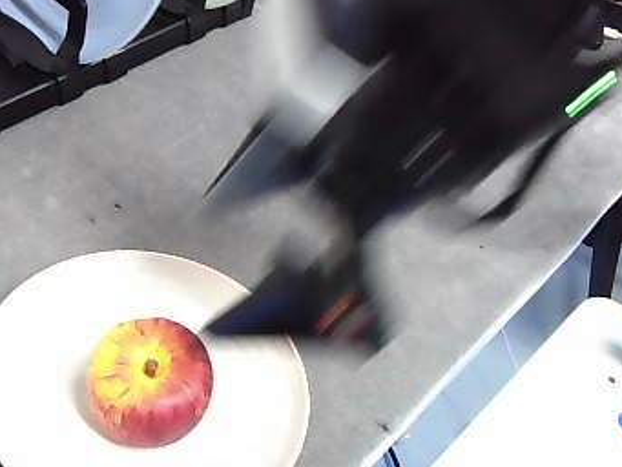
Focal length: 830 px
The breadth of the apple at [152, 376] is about 70 mm.
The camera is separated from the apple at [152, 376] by 457 mm.
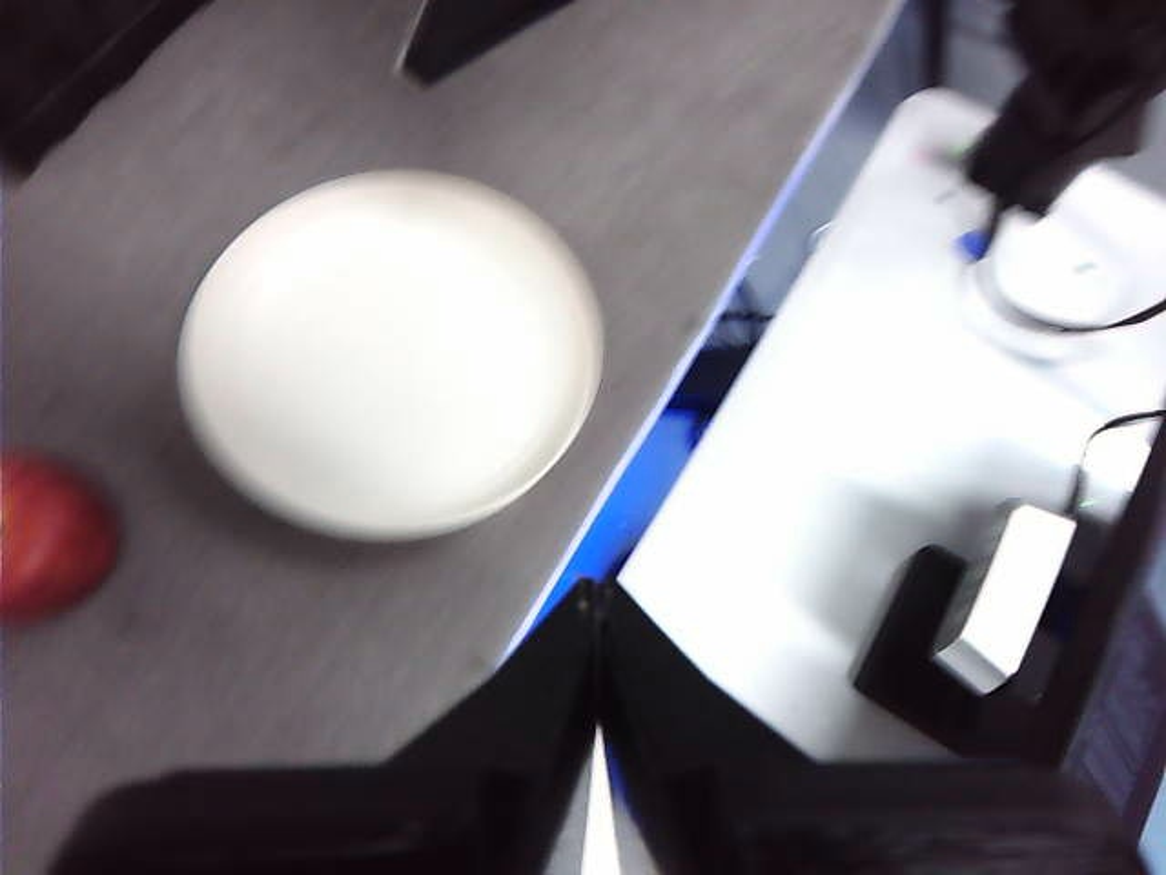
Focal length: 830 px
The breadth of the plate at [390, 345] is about 208 mm.
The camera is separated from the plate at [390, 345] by 428 mm.
